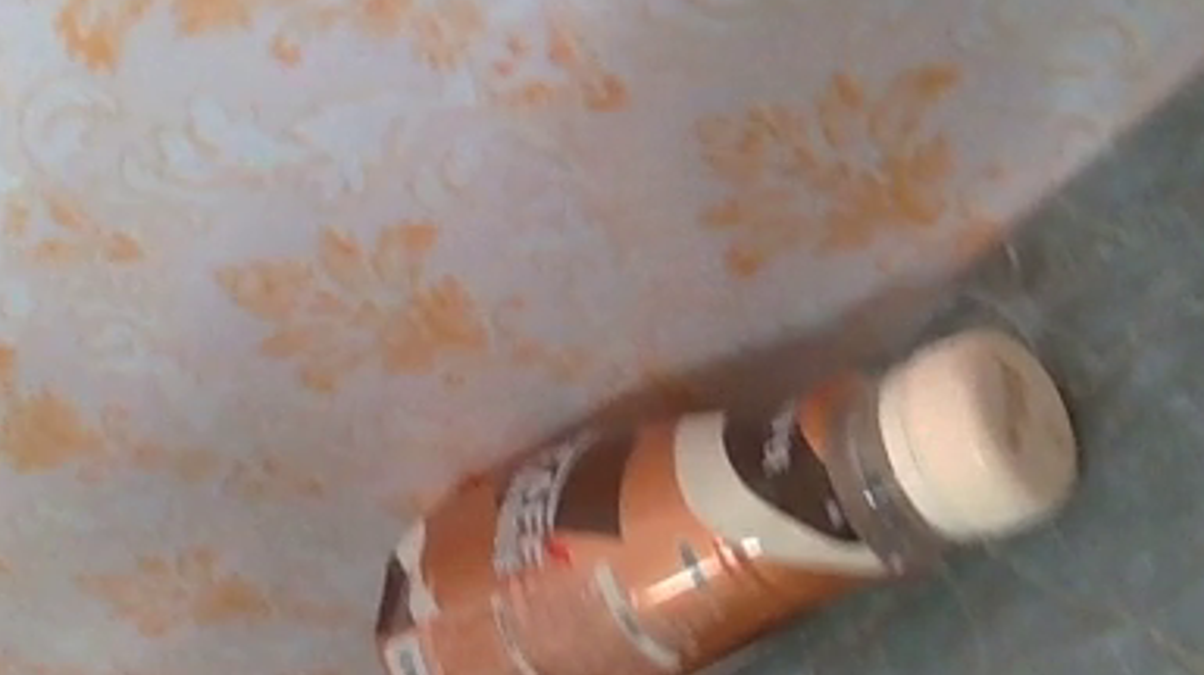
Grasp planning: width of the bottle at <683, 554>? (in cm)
approx. 4.5 centimetres
